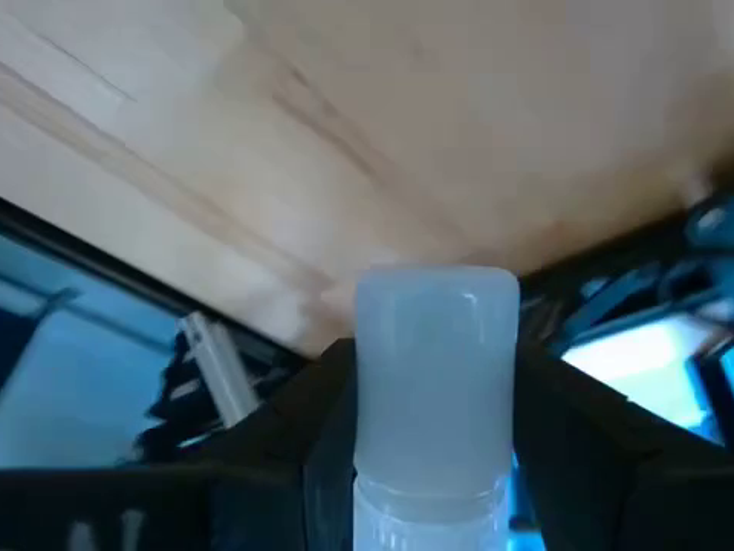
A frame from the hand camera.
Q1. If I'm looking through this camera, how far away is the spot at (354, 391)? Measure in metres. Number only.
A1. 0.086

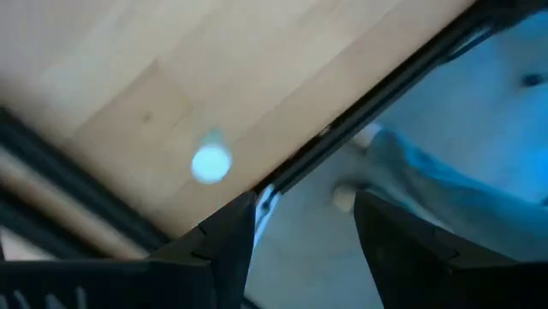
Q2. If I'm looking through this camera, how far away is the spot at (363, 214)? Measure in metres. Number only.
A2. 0.086

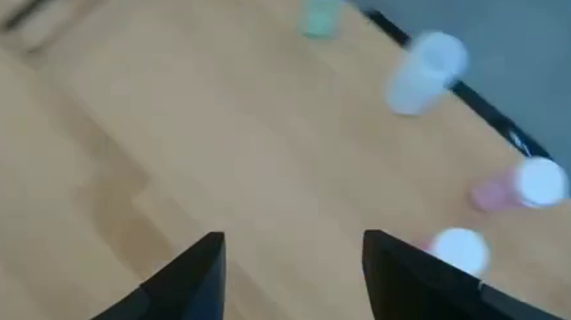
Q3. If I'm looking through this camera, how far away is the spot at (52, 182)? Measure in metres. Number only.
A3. 0.428

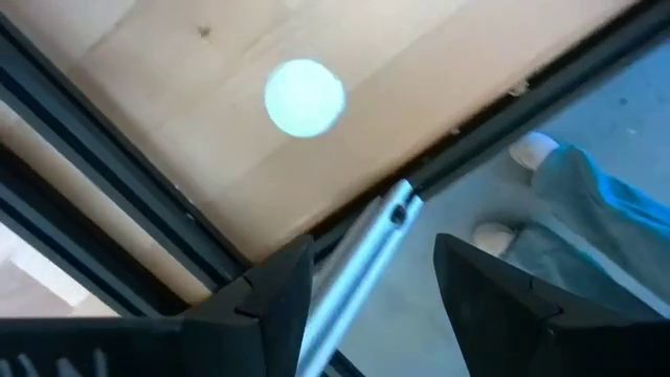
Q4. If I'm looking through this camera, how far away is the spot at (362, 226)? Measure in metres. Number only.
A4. 0.186

